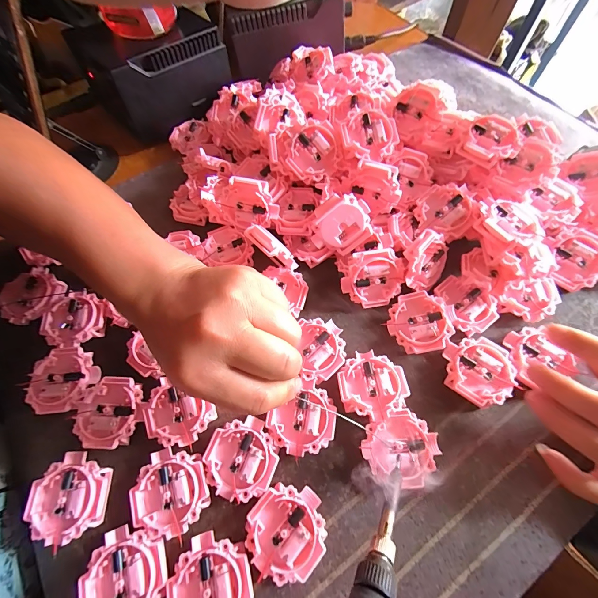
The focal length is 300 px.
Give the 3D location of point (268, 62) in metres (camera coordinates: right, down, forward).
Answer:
(-0.041, -0.323, 0.411)

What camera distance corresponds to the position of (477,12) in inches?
27.87

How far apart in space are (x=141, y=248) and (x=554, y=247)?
0.351 metres

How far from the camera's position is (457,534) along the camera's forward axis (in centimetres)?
21.0

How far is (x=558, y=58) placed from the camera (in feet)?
6.225

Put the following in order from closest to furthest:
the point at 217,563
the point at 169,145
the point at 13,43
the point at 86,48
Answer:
the point at 217,563 < the point at 13,43 < the point at 86,48 < the point at 169,145

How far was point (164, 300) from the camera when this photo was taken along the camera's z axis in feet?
0.607

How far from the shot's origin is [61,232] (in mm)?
199

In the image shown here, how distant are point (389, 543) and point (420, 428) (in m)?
0.085

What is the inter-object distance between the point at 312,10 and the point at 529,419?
488mm

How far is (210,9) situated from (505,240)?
503 mm

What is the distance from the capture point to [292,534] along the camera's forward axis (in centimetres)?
20.1

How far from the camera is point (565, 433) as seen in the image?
0.190m

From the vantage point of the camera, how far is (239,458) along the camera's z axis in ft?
0.724

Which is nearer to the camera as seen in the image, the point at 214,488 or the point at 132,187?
the point at 214,488

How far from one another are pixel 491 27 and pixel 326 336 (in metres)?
0.943

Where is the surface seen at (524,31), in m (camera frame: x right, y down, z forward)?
(0.536, -0.634, 0.713)

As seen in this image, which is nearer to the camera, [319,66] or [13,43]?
[13,43]

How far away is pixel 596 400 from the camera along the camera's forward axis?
18.1cm

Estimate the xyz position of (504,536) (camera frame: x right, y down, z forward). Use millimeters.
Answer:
(143, 165, 210)

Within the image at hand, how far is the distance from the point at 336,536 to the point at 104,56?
0.484m

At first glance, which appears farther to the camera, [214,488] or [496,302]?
[496,302]

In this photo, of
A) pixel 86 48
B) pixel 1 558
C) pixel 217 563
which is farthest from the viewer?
pixel 86 48
